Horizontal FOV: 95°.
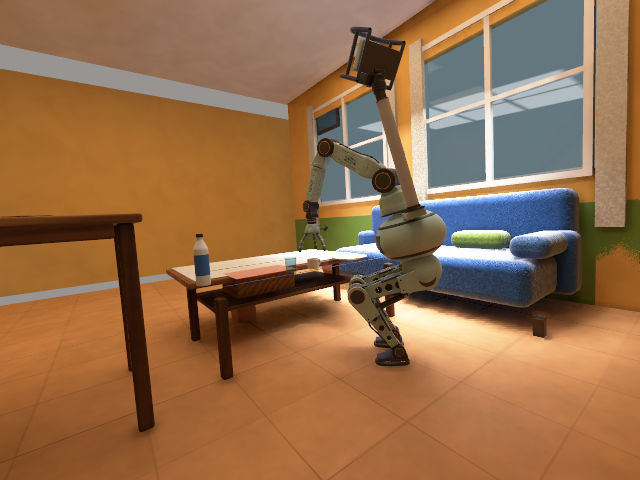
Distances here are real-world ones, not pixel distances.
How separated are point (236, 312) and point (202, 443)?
1166mm

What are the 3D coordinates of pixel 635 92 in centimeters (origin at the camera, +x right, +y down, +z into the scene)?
(194.2, -90.8, 178.9)

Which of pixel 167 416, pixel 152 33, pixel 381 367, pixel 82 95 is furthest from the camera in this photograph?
pixel 82 95

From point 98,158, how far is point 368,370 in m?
4.555

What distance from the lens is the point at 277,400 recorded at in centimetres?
116.5

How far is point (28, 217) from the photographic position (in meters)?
0.824

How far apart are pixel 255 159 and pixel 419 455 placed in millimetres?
5197

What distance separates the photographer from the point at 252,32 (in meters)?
3.049

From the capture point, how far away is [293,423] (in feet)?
3.372

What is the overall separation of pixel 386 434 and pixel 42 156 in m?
4.908

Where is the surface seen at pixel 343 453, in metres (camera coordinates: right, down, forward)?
(0.072, 0.650, 0.885)

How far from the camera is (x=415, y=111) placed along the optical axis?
2.972 m

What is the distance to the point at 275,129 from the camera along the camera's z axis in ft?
18.348

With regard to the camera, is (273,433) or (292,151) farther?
(292,151)

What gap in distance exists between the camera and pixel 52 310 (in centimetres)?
273.7

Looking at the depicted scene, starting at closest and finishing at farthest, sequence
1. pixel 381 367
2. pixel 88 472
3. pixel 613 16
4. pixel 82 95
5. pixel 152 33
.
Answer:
pixel 88 472 → pixel 381 367 → pixel 613 16 → pixel 152 33 → pixel 82 95

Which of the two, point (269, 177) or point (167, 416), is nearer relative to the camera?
point (167, 416)

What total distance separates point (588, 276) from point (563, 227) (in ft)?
1.385

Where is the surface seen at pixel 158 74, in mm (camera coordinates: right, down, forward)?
(-2098, -2150, 3775)

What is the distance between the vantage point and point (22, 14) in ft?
8.583

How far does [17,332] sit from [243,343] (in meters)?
1.856

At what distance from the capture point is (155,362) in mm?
1556

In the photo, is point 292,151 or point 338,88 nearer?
point 338,88
